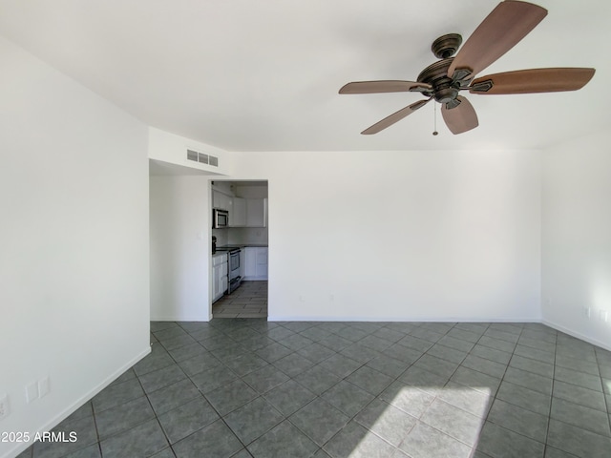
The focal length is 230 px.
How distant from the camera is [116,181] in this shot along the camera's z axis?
7.21ft

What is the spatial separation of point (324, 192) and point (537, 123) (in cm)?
252

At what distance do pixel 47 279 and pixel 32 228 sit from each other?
1.20ft

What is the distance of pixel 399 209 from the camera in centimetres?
351

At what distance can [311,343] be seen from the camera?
2883 millimetres

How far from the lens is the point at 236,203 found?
5.73m

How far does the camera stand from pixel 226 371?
2307 millimetres

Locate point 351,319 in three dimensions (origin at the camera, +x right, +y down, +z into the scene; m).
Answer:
(0.71, 1.39, 3.55)

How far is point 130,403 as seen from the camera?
1899 millimetres

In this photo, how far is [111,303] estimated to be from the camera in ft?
7.05

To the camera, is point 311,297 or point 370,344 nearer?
point 370,344

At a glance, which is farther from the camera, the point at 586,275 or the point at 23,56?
the point at 586,275

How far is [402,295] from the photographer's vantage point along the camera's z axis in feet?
11.6

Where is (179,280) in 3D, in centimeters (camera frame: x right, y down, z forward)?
(-194, 78, 353)

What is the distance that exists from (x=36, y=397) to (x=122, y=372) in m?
0.77

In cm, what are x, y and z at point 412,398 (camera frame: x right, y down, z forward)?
(91, 144, 195)

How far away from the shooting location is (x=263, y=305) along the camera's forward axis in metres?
4.24

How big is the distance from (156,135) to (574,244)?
17.6ft

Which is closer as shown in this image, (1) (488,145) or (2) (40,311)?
(2) (40,311)

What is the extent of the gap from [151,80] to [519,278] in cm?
504

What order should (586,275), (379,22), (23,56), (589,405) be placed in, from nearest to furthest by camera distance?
(379,22) < (23,56) < (589,405) < (586,275)

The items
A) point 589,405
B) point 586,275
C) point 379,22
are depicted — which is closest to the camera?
point 379,22

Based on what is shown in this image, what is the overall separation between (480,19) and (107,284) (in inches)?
129
